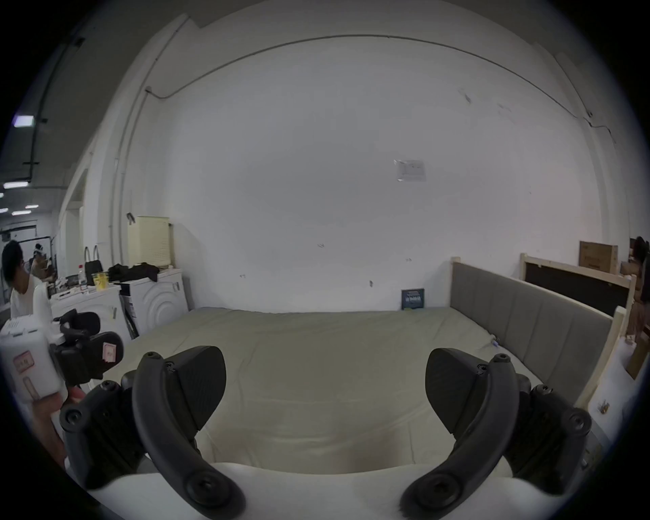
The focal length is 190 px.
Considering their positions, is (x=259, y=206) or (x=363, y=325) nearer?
(x=363, y=325)

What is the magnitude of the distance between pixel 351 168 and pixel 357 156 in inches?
4.12

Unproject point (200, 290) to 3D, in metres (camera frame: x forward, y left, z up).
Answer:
(1.508, 1.144, -0.275)

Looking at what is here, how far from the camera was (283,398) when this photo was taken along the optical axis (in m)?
0.521

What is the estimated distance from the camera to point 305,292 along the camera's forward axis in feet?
4.514

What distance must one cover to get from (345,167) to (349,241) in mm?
521

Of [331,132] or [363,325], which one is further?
[331,132]

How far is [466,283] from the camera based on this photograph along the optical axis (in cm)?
94.4

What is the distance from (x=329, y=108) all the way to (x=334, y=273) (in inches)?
50.28

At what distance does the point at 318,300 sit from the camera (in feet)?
4.492

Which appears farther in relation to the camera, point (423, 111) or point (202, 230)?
point (202, 230)

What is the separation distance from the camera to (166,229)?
53.78 inches

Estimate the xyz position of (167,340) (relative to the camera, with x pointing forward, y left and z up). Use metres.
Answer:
(0.802, 0.918, -0.466)

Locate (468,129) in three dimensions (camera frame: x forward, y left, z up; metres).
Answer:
(1.051, -1.186, 1.082)

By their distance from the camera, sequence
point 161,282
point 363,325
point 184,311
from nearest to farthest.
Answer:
point 363,325 < point 161,282 < point 184,311

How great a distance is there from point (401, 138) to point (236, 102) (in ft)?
4.934

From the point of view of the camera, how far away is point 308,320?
1165 mm

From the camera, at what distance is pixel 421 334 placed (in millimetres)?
842

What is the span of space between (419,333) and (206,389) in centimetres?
100.5

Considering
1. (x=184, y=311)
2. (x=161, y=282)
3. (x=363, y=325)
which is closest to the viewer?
(x=363, y=325)

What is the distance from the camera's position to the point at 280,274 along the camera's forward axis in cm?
138.5

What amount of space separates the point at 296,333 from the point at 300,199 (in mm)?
889

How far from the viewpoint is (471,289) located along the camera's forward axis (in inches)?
34.49
